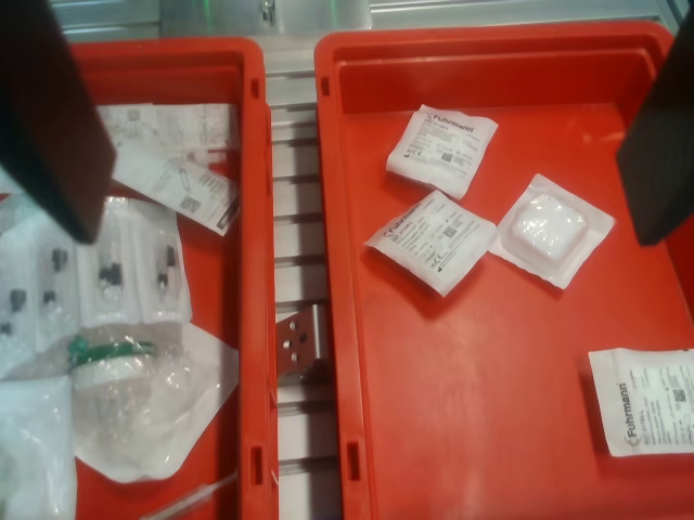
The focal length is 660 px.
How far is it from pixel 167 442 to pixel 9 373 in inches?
4.50

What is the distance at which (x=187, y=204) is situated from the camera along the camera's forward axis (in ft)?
1.707

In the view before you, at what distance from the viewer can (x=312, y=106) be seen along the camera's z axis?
2.005ft

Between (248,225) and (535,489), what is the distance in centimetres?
26.5

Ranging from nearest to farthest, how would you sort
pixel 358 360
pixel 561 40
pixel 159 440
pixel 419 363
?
pixel 358 360, pixel 159 440, pixel 419 363, pixel 561 40

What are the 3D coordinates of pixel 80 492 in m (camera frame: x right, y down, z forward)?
(-0.177, 0.159, 0.442)

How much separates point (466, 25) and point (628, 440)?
1.379 feet

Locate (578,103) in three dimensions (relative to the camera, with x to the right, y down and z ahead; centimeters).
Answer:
(21.2, -13.8, 61.2)

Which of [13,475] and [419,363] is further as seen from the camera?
[419,363]

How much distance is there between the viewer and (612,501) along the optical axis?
446mm

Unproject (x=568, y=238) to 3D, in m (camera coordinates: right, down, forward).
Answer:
(0.171, -0.011, 0.512)

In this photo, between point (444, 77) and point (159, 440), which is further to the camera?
point (444, 77)

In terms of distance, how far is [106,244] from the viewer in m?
0.486

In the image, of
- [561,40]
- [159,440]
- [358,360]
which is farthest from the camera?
[561,40]

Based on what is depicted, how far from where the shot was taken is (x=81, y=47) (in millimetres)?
542

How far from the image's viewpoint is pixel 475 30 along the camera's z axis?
551 millimetres

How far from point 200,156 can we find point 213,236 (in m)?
0.078

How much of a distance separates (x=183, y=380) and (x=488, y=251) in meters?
0.256

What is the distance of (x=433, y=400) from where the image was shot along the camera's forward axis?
0.477m

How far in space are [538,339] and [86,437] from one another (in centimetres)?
32.8

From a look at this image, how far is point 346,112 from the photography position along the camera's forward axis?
599 millimetres

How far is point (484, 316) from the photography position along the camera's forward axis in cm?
50.8

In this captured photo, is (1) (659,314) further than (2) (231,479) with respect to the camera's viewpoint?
Yes
